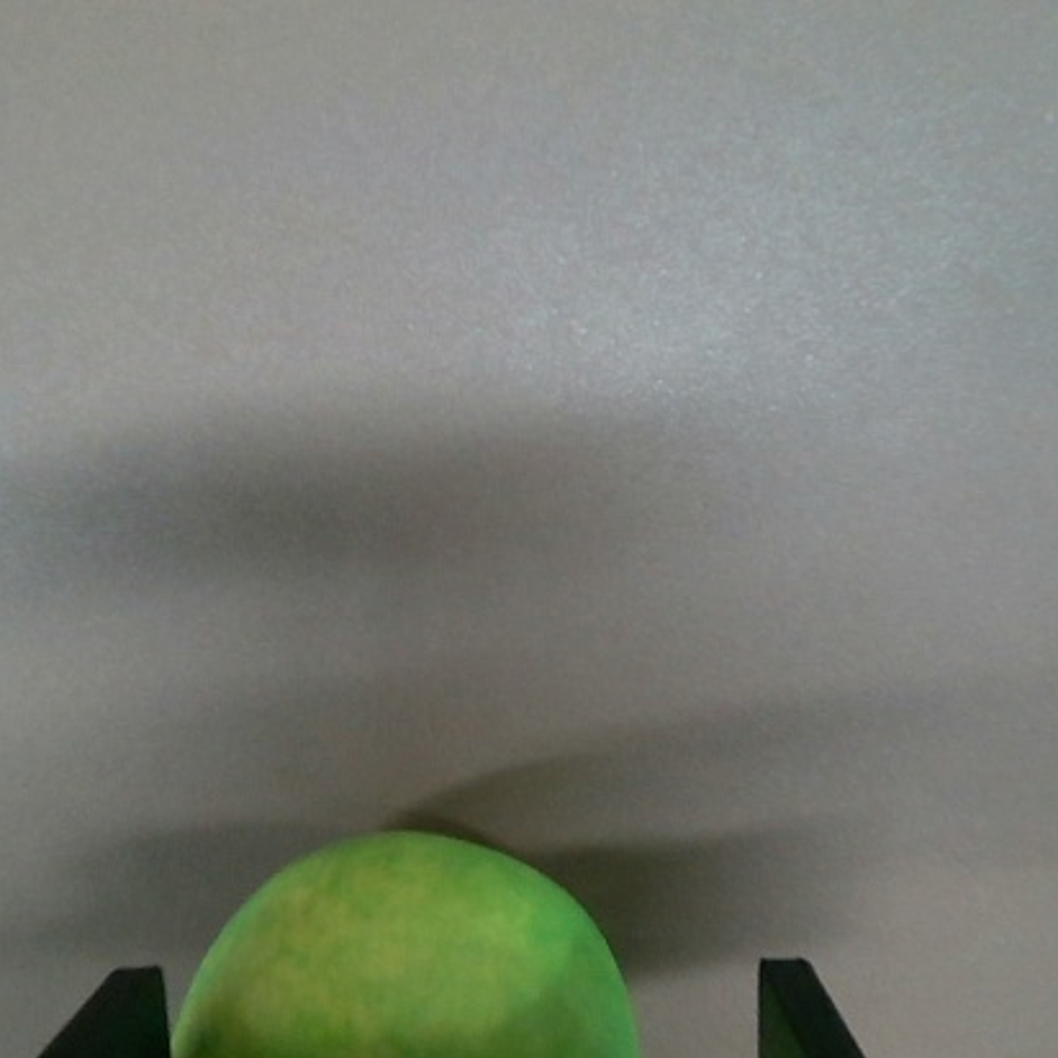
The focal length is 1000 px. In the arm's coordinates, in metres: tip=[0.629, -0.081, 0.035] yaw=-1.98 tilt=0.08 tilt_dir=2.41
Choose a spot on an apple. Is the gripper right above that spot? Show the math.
Apple: pixel (394, 1041)
Spot straight below the gripper: (467, 982)
Offset right in the image ≈ -0.010 m
Offset up in the image ≈ 0.002 m
Image right, in the arm's axes = (cos(yaw), sin(yaw)) = (cos(-1.98), sin(-1.98)) = (-0.398, -0.917)
Image up, in the arm's axes = (-sin(yaw), cos(yaw)) = (0.917, -0.398)
Move = offset right × image right + offset up × image up = -0.010 × (-0.398, -0.917) + 0.002 × (0.917, -0.398) = (0.006, 0.008) m
Target = tip + move = (0.629, -0.081) + (0.006, 0.008) = (0.635, -0.073) m
Length of the move = √(0.006² + 0.008²) = 0.010 m
Lined up (within 0.02 m)? 0.010 < 0.02, so yes
